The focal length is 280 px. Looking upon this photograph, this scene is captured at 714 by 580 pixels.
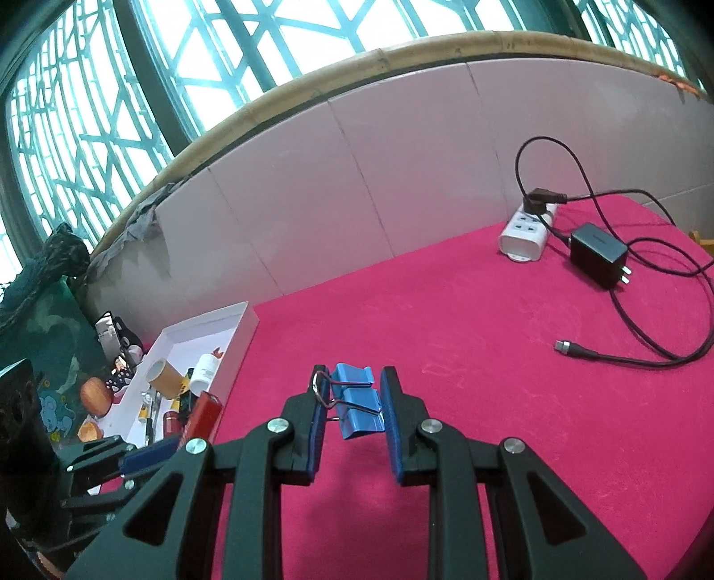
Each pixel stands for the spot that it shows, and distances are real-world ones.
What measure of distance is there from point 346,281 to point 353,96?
0.265 m

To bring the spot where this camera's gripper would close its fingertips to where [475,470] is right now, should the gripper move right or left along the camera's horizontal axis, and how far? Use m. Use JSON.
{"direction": "right", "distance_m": 0.035}

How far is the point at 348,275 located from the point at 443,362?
22.6 cm

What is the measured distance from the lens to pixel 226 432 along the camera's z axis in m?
0.268

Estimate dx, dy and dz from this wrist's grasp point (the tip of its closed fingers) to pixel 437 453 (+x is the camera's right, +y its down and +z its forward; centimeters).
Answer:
(2.3, 0.7, -6.2)

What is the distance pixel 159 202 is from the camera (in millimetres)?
364

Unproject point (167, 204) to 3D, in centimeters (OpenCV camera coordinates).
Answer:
(-30.8, -16.0, 35.7)

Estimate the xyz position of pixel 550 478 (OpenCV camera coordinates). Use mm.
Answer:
(53, 48, 48)

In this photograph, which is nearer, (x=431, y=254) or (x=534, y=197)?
(x=534, y=197)

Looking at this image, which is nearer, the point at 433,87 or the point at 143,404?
the point at 433,87

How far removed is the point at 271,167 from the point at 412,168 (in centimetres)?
19.1

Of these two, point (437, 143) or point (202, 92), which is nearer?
point (437, 143)

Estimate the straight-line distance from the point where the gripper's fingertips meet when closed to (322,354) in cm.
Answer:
18.6

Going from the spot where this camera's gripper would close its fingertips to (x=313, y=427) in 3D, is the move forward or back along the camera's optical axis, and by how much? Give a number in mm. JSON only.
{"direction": "back", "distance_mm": 47}

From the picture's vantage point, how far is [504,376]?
0.649ft

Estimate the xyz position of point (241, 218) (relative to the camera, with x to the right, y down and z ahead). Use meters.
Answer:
(-0.170, -0.126, 0.378)

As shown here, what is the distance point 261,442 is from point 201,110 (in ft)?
2.260

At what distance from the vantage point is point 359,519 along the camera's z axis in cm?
15.5

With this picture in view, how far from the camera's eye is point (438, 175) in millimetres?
335

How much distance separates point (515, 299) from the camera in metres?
0.251

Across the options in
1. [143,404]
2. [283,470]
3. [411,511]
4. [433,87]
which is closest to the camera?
[283,470]

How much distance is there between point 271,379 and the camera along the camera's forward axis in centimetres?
31.1

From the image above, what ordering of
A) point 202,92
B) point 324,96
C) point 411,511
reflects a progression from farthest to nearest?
point 202,92 → point 324,96 → point 411,511

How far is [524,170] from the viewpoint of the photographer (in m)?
0.314

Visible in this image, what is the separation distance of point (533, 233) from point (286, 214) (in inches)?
13.03

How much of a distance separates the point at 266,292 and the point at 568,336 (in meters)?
0.437

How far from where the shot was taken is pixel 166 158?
0.505 m
